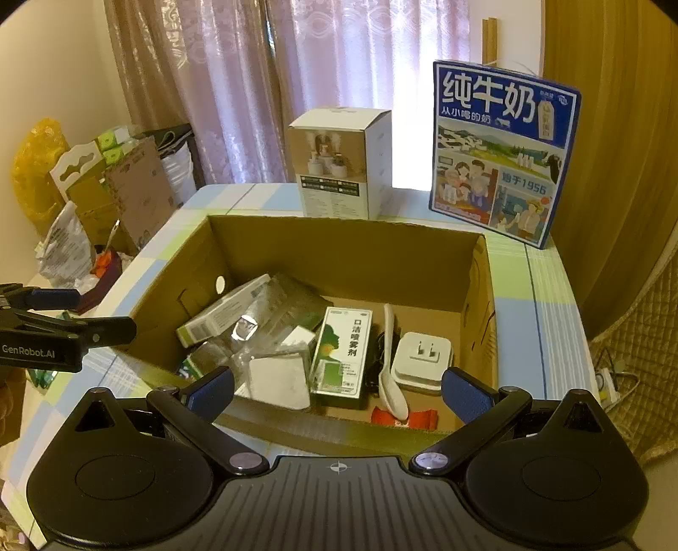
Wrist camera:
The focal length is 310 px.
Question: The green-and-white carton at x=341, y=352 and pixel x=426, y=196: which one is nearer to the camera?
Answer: It's the green-and-white carton at x=341, y=352.

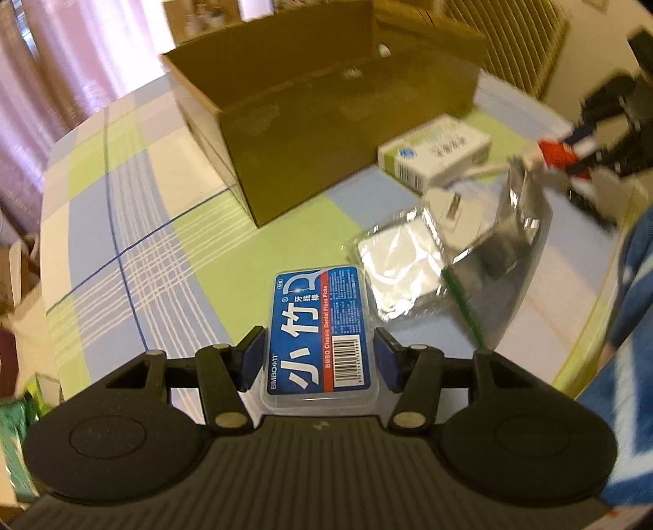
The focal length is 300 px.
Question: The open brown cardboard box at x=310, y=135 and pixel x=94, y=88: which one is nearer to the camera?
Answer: It's the open brown cardboard box at x=310, y=135.

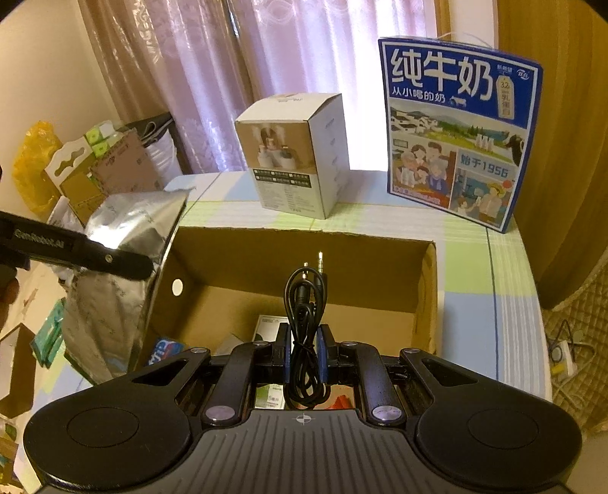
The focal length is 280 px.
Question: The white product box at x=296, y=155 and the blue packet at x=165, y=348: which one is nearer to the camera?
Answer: It's the blue packet.

